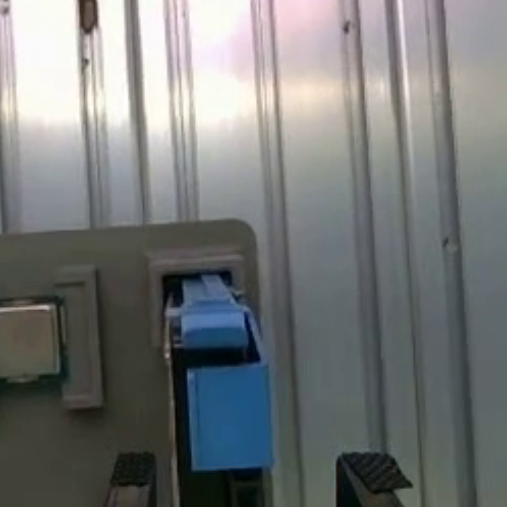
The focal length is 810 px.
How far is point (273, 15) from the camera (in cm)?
37.2
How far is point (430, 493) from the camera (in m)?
0.365
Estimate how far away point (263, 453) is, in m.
0.205
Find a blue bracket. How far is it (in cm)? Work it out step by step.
Location: (231, 428)
Opposite edges: (186, 378), (267, 367)
Span in pixels = √((267 - 186)² + (378 - 367)²) = 82 px
Real span ≈ 2.1 cm
Distance from the camera = focal length × real span / span in pixels = 810 × 2.1 / 82 = 20.7 cm
